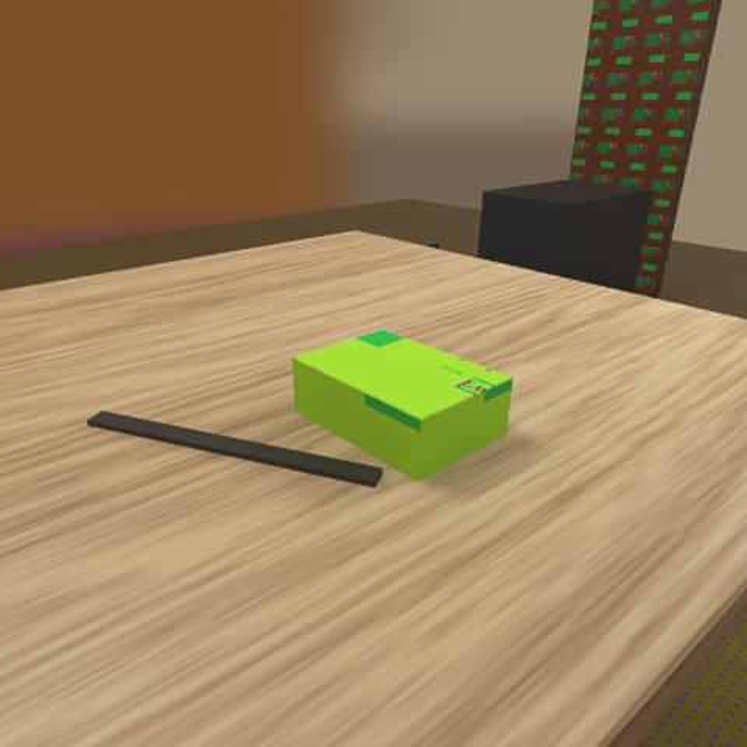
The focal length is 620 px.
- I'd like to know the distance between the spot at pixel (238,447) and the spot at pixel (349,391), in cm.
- 7.6cm
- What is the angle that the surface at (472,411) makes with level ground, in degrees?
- 90°
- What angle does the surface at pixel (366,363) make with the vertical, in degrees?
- 90°
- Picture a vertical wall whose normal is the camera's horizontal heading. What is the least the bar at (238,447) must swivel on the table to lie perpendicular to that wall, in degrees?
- 72°
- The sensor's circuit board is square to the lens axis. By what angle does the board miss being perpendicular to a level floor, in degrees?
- 24°
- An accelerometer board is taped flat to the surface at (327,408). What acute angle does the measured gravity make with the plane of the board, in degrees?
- 0°
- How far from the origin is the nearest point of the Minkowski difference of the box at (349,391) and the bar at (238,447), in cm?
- 0.9cm
